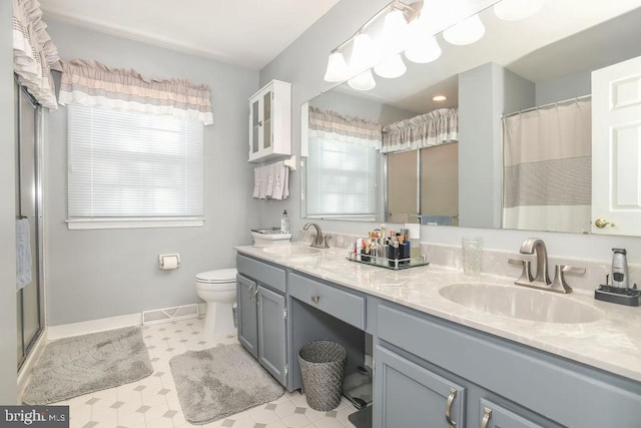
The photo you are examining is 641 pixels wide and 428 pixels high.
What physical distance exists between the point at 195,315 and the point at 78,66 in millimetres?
2329

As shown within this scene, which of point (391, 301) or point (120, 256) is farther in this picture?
point (120, 256)

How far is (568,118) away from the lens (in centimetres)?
117

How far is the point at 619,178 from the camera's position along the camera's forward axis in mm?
1056

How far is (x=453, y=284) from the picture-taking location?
4.13 feet

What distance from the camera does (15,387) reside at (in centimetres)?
148

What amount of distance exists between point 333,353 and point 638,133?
164 cm

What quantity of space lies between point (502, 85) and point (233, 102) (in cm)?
264

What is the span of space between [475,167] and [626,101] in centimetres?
52

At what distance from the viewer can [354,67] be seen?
6.97ft

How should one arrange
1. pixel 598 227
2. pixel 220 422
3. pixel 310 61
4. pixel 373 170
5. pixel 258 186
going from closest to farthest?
1. pixel 598 227
2. pixel 220 422
3. pixel 373 170
4. pixel 310 61
5. pixel 258 186

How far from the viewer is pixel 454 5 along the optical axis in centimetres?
154

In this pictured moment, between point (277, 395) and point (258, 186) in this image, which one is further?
point (258, 186)

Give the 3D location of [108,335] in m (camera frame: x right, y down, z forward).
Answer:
(-1.73, 0.99, 2.66)

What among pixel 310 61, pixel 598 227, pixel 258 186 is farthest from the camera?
pixel 258 186

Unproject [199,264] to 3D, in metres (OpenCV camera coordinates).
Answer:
(-1.18, 0.49, 3.19)

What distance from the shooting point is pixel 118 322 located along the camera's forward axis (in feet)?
9.29

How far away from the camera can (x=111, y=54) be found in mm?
2756

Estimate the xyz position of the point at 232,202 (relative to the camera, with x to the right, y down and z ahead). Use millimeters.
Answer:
(-900, -113, 3354)

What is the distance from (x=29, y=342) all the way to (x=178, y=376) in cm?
110

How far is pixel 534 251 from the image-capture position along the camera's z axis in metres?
1.12

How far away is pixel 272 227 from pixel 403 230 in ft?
5.81

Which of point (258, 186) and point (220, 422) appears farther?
point (258, 186)
